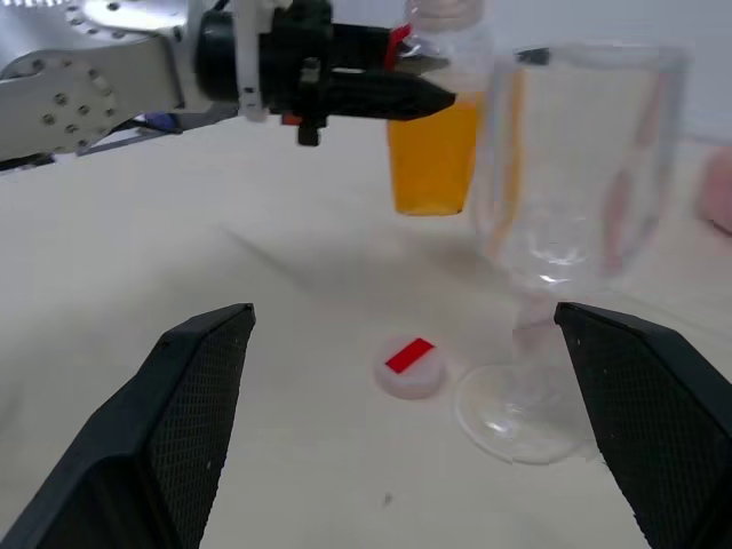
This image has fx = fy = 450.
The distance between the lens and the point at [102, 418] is 0.060m.
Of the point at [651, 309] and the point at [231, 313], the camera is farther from the point at [651, 309].
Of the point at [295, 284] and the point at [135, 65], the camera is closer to the point at [135, 65].
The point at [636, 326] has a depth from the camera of 0.079m.
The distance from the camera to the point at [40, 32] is 0.213m.
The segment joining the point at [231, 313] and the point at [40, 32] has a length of 0.214m.
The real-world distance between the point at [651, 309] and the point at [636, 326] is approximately 0.254m.
